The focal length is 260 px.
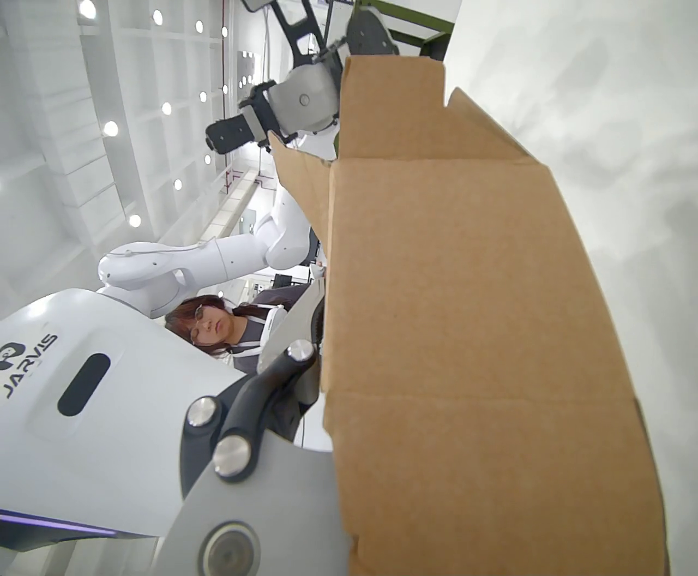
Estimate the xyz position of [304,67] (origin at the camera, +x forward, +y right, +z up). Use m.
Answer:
(0.201, -0.028, 0.167)

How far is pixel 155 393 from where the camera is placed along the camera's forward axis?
0.302 m

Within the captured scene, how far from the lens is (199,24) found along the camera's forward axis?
4.829 metres

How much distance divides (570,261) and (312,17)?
30.0 cm

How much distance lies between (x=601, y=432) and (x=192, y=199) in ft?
23.135

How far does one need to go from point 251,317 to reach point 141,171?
5.151 metres

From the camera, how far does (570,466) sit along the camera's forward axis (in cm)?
5.0

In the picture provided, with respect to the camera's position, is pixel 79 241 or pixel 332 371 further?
pixel 79 241

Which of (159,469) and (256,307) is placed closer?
(159,469)

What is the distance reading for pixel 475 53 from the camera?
379mm

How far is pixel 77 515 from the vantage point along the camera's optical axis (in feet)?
0.727

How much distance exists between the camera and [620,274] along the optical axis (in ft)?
0.566

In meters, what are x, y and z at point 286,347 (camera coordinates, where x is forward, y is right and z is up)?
(0.091, -0.019, -0.025)

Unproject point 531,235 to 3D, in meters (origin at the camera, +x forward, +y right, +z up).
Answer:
(0.076, 0.058, 0.012)

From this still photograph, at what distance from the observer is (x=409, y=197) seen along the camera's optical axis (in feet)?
0.276

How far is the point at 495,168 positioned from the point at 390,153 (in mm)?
37

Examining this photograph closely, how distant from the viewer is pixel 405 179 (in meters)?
0.087

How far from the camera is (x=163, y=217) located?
5.245 meters

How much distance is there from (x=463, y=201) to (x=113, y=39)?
5.773 metres

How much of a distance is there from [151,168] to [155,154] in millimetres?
278

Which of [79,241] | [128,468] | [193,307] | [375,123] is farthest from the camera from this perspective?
[79,241]

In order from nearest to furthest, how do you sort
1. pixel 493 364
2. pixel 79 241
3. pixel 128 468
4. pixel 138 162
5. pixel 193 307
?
pixel 493 364, pixel 128 468, pixel 193 307, pixel 79 241, pixel 138 162

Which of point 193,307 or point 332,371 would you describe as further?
point 193,307
